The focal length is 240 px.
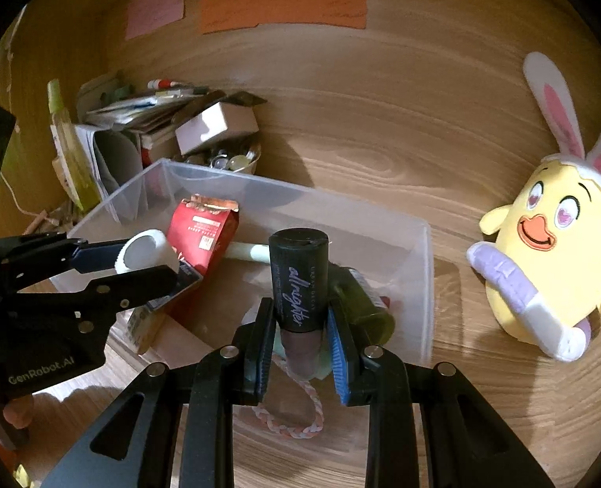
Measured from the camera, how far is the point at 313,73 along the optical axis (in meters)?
0.216

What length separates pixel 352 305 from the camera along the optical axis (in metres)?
0.137

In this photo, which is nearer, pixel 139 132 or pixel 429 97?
pixel 429 97

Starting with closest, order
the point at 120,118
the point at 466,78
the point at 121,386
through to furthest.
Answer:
the point at 121,386
the point at 466,78
the point at 120,118

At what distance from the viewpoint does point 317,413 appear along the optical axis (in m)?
0.127

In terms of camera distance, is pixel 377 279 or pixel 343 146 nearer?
pixel 377 279

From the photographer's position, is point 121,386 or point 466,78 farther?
point 466,78

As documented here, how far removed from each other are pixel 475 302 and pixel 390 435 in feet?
0.726

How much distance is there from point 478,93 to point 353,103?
0.138 meters

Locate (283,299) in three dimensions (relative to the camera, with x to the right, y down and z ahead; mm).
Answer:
(-7, 24, 104)

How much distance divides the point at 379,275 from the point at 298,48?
250 mm

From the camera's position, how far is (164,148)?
0.241 m

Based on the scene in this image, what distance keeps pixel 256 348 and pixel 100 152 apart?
0.263 metres

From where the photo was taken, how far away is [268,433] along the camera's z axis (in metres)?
0.121

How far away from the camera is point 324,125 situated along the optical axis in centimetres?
25.3

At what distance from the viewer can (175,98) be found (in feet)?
0.655

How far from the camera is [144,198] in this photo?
203 millimetres

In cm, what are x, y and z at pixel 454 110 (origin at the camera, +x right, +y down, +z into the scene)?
(15.8, -13.6, 18.3)

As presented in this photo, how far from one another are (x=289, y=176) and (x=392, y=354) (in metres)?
0.273

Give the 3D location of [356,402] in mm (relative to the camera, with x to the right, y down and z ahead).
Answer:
(18, 50, 64)

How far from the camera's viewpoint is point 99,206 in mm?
154

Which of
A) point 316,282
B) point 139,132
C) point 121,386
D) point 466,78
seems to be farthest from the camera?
point 139,132

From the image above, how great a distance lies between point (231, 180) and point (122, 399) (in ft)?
0.597
